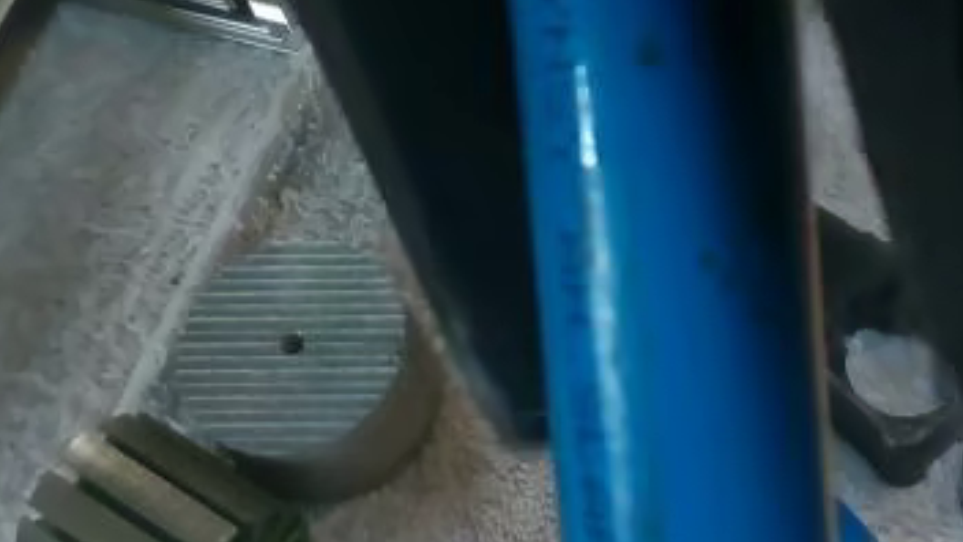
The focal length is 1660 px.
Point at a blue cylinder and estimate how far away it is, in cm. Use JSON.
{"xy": [674, 335], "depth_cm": 7.7}
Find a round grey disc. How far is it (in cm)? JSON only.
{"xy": [291, 365], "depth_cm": 33.2}
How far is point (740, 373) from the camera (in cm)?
7.6
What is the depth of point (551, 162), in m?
0.079
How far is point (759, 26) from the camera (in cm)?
7.7
